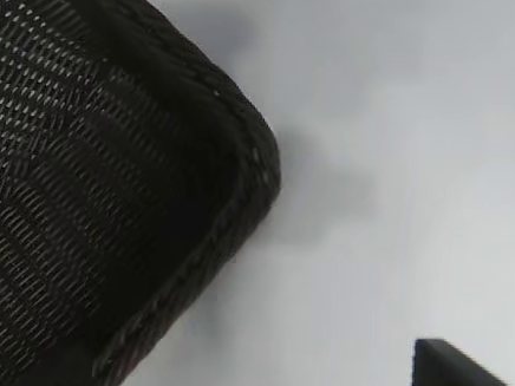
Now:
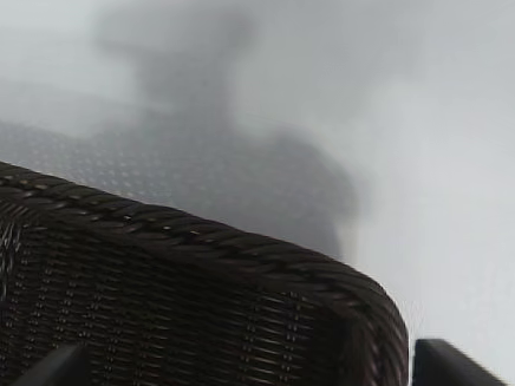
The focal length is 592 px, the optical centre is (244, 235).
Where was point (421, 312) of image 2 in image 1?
[422, 309]
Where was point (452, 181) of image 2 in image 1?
[457, 179]
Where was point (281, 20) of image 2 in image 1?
[289, 16]
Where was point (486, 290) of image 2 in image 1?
[487, 289]
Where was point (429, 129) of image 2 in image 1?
[434, 127]
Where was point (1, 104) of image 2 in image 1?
hidden
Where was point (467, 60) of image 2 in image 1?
[473, 59]
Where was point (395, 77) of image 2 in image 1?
[401, 75]
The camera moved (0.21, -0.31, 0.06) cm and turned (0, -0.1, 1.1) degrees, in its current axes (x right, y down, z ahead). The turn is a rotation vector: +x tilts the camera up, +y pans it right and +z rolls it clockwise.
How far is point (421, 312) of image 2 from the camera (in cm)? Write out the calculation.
Same point in image 1: (422, 309)
Lens distortion: small
Without the rotation = (422, 309) rotated by (0, 0.1, -1.1) degrees = (425, 306)
Parallax in y = 306 - 312 = -6 px, too small to triangulate
Estimated depth ≈ 30.8 cm
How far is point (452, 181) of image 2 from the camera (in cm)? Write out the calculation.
Same point in image 1: (457, 179)
Lens distortion: small
Without the rotation = (457, 179) rotated by (0, 0.1, -1.1) degrees = (457, 175)
Parallax in y = 175 - 181 = -6 px, too small to triangulate
Estimated depth ≈ 30.6 cm
